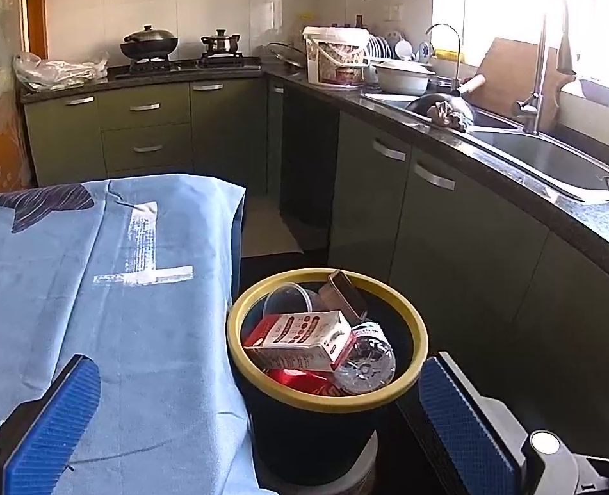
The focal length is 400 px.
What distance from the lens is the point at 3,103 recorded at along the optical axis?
1358mm

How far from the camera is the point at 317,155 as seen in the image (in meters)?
1.419

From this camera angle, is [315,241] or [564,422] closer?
[564,422]

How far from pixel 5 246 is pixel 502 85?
4.596 feet

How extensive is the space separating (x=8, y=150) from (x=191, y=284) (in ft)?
5.531

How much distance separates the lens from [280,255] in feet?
5.905

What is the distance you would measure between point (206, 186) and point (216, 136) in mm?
1459

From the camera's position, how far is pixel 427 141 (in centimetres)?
78.6

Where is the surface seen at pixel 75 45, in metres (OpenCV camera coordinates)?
(-1.370, -1.272, 1.909)

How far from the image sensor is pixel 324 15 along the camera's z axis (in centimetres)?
216.5

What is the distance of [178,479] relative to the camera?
0.759 ft

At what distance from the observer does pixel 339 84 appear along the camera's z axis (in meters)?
1.341

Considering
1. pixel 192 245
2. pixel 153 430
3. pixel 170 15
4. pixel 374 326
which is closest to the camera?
pixel 153 430

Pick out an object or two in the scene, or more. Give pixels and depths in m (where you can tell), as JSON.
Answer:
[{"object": "clear cup", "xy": [291, 300]}, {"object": "red-and-white carton", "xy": [300, 339], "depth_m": 0.399}, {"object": "clear plastic bottle", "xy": [365, 358]}, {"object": "yellow-rimmed bin", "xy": [326, 387], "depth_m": 0.393}, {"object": "green cabinets", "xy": [463, 239], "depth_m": 0.722}]

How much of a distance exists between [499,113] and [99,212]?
117.4cm

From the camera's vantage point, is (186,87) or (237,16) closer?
(186,87)

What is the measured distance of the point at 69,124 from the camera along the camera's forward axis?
5.532 feet

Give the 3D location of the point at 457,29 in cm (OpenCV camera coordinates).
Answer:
(70.8, -95.7, 147.1)
